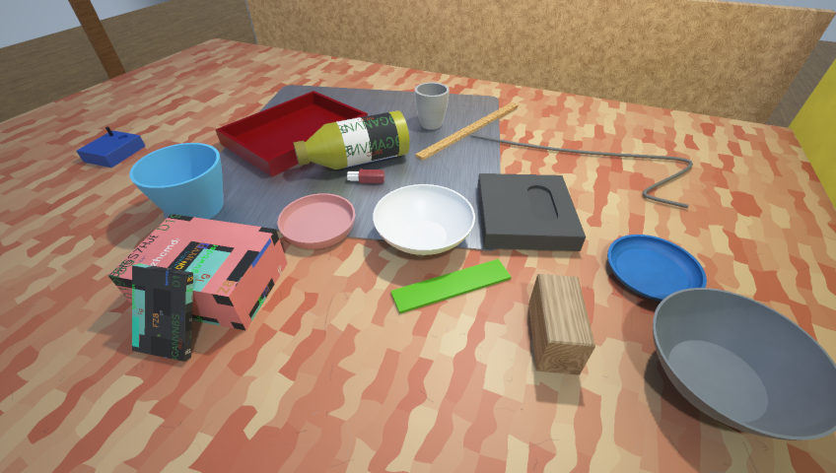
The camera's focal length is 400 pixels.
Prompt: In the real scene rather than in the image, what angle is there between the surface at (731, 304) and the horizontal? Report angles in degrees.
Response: 65

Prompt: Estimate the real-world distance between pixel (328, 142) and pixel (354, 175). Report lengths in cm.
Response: 5.2

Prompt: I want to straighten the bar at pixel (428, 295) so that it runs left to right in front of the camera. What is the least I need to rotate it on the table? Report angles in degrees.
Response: 21

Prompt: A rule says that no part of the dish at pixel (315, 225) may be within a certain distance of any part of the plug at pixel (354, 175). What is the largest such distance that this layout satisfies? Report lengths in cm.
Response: 4.3

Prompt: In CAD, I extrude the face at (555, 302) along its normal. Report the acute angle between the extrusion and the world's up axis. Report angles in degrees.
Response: 0

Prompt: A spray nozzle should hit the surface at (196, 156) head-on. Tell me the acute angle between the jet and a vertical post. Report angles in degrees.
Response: 78

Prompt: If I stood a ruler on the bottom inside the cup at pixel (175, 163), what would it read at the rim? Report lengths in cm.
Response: 6.1

